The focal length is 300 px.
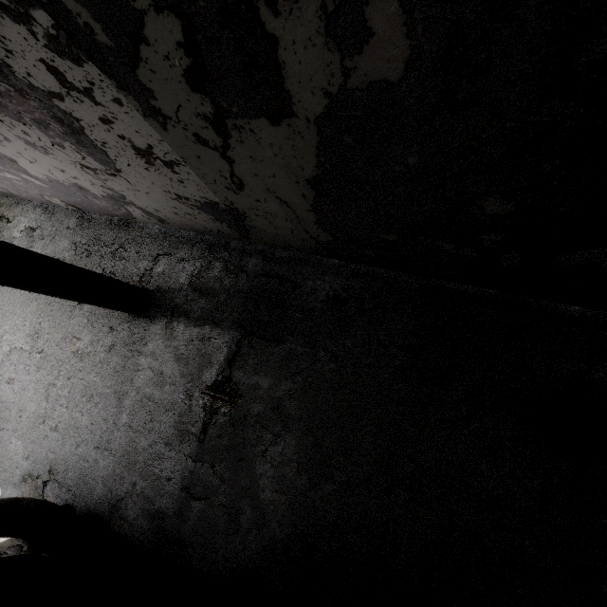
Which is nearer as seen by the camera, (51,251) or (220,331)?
(220,331)

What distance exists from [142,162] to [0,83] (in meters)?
1.38

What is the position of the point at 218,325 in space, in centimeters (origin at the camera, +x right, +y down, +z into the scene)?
(-168, 44, 599)

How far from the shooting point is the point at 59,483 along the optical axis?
607 cm

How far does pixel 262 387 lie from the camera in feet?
18.2

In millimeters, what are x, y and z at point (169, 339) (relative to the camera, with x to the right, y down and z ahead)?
(-2729, 723, 6172)

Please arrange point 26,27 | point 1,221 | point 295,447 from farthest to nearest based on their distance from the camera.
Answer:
point 1,221
point 295,447
point 26,27

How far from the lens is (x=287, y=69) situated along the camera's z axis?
2.02 m

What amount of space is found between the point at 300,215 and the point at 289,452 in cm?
393

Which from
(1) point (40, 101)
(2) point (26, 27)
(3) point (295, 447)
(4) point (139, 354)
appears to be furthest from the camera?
(4) point (139, 354)

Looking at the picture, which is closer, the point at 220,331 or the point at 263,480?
the point at 263,480

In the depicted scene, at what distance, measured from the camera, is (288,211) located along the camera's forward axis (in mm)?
4219

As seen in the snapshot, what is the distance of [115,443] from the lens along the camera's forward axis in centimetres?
598

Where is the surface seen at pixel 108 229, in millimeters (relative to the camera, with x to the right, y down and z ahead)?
(-4561, -1742, 7102)

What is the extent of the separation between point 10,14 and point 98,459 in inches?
264

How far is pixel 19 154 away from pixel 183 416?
516 centimetres

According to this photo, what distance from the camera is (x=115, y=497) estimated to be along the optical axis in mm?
5754

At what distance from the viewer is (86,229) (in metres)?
7.24

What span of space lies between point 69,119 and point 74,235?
4.85 metres

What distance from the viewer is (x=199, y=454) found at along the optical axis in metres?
5.56

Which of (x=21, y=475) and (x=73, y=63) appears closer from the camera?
(x=73, y=63)

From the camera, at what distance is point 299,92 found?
218 centimetres

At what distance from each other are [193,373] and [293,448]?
7.76 feet
